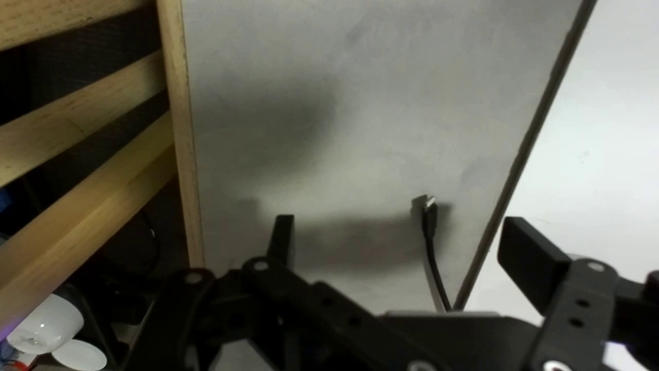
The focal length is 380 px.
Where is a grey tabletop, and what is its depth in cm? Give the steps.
Location: (380, 154)
Edge pixels: (196, 156), (515, 156)
Apparent size = 515 - 196 = 319 px
Actual size ≈ 15.3 cm
Depth = focal length * actual size / apparent size = 380 * 15.3 / 319 = 18.2 cm
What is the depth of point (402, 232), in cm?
20.7
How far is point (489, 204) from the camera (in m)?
0.19
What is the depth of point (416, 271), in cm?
22.4
